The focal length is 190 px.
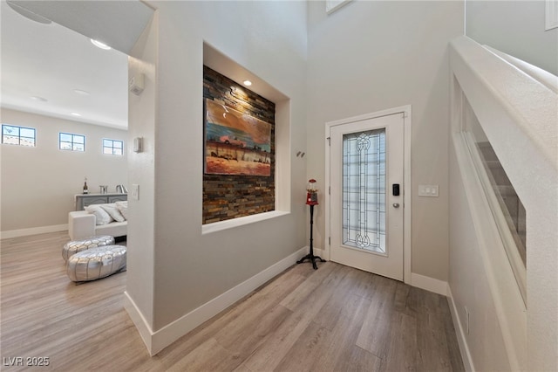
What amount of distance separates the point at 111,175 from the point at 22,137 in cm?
184

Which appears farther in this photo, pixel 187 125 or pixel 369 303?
pixel 369 303

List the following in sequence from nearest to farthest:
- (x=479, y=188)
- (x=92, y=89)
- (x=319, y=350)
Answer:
(x=479, y=188), (x=319, y=350), (x=92, y=89)

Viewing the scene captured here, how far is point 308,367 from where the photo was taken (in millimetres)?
1302

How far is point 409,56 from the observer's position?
7.81 ft

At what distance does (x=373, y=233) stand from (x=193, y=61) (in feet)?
9.46

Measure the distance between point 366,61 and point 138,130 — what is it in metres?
2.99

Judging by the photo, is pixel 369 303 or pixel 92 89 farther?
pixel 92 89

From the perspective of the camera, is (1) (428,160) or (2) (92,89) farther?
(2) (92,89)

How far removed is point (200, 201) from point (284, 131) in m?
1.76

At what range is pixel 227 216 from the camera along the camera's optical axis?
2.33 m

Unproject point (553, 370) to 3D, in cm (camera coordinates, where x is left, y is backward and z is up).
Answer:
(-70, -48, -47)

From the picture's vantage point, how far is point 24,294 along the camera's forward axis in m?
2.09

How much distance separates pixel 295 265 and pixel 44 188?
6.64 metres

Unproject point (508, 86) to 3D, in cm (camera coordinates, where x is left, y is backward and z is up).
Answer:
(-91, -74, 39)

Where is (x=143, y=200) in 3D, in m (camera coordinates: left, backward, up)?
(1.14, -1.57, -0.12)

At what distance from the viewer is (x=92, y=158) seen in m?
5.52

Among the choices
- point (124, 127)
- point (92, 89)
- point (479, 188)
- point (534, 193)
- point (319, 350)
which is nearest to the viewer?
point (534, 193)

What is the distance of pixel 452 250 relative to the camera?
1.89 meters

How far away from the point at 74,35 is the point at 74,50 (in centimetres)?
40

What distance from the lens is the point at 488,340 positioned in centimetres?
93

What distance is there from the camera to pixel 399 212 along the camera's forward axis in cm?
240

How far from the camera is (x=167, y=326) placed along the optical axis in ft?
4.85
